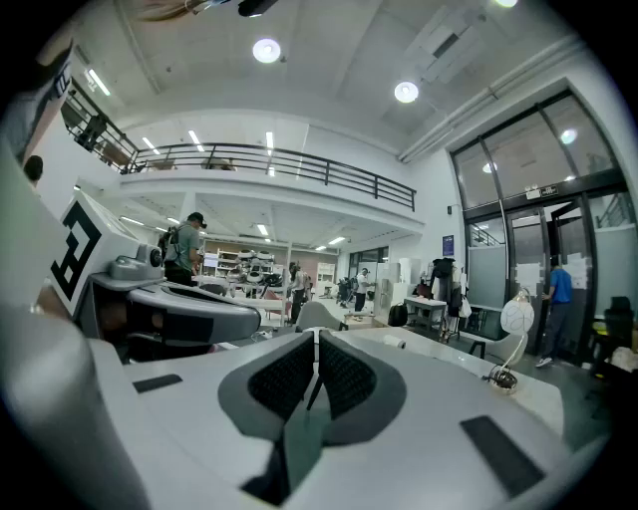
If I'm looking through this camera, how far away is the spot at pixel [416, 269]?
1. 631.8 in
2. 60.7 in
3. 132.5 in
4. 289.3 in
3.
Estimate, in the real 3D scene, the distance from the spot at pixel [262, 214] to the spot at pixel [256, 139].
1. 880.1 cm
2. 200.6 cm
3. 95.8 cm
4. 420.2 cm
2.
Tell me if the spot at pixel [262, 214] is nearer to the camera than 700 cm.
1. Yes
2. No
1.
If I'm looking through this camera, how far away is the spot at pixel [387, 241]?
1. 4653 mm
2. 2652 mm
1.
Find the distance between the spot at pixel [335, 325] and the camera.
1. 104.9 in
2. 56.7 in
2.
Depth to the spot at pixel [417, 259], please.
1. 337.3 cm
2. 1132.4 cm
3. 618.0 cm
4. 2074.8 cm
1.
